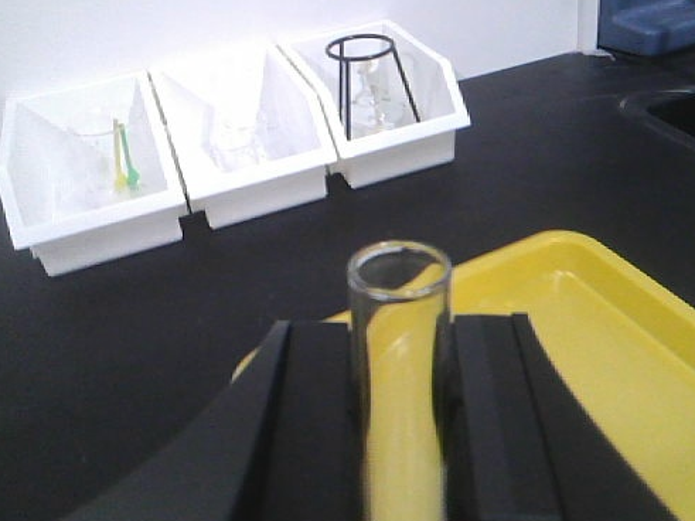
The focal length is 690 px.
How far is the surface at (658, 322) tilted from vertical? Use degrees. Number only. 19
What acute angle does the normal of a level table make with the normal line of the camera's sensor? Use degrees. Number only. 53
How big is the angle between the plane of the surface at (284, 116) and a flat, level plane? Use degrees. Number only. 79
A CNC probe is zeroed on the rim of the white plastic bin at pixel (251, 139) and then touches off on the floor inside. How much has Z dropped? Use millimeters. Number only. 103
